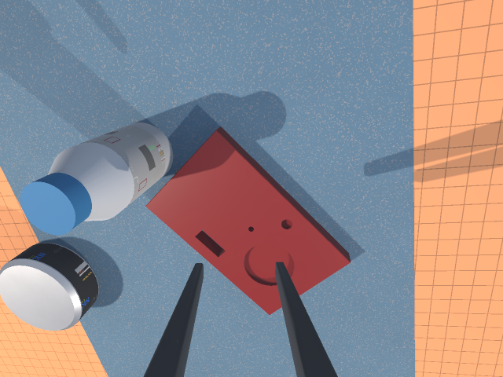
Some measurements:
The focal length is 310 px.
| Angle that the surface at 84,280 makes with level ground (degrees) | 90° |
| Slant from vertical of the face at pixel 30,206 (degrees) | 90° |
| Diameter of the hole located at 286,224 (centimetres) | 0.9 centimetres |
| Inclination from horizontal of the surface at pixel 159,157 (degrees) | 90° |
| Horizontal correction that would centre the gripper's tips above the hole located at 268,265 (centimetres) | 5.6 centimetres |
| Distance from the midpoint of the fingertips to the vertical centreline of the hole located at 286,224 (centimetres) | 2.6 centimetres |
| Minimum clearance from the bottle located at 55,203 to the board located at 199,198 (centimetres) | 0.6 centimetres |
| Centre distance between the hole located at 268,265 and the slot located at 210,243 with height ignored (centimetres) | 5.2 centimetres |
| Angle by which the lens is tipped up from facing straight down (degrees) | 25° |
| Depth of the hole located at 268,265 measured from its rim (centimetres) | 0.4 centimetres |
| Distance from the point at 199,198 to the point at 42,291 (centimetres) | 17.8 centimetres |
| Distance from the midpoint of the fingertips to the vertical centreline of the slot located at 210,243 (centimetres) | 5.7 centimetres |
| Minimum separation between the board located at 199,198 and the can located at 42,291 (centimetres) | 10.4 centimetres |
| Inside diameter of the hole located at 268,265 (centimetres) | 4.2 centimetres |
